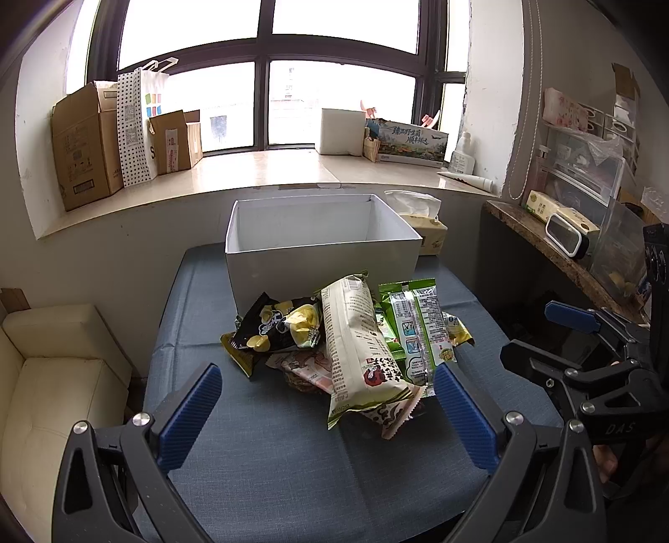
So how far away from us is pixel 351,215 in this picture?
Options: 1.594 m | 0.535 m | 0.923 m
0.535 m
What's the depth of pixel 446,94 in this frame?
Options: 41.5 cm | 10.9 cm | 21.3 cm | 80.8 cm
80.8 cm
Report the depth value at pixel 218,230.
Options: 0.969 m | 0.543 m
0.543 m
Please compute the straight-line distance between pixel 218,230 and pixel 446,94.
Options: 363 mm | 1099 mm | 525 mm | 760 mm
1099 mm
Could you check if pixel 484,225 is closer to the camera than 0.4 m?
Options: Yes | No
No
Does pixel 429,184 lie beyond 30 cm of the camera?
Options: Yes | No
Yes
